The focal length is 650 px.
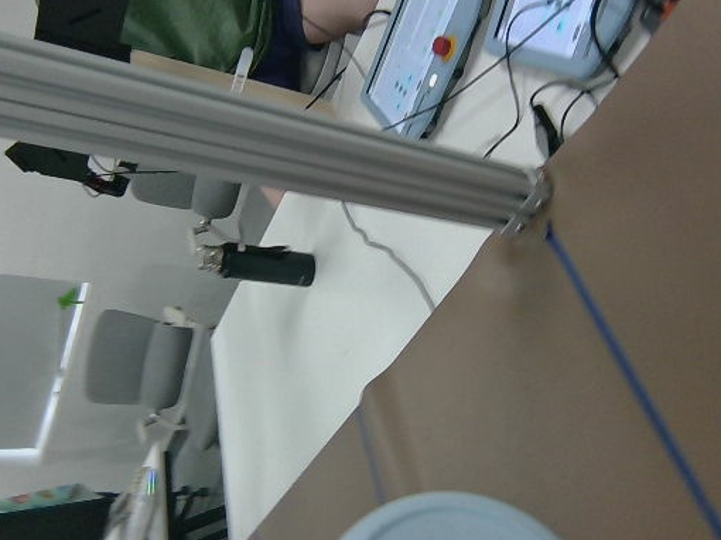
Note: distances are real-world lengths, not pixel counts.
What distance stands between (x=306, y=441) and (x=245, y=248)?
381 millimetres

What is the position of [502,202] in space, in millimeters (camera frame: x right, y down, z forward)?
(132, -62, 601)

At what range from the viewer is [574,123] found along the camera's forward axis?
0.733 m

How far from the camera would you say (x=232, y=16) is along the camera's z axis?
1.447 meters

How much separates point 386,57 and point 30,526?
1.737 m

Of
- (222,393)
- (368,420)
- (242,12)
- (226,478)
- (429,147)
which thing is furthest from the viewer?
(222,393)

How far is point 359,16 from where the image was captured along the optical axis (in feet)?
4.401

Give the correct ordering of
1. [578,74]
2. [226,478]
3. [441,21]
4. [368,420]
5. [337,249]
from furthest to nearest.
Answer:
[226,478], [337,249], [441,21], [368,420], [578,74]

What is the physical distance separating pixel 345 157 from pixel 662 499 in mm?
353

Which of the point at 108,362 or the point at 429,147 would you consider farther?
the point at 108,362

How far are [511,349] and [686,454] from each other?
0.660 ft

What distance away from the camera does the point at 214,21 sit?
1.454 m

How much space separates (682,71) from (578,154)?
114mm

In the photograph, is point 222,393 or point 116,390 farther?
point 116,390

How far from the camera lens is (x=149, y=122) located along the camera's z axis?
0.449 meters

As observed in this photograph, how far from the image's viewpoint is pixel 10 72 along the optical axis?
40.3 centimetres

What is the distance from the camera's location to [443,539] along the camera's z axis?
20.4 centimetres

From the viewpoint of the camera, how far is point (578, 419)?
55.9cm

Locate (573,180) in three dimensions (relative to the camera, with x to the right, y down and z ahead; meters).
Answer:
(0.197, -0.083, 0.595)

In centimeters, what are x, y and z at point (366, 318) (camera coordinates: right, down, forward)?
(1.1, 8.2, 110.2)

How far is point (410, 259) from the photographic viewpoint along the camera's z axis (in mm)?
1011

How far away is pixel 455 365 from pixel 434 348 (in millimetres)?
44
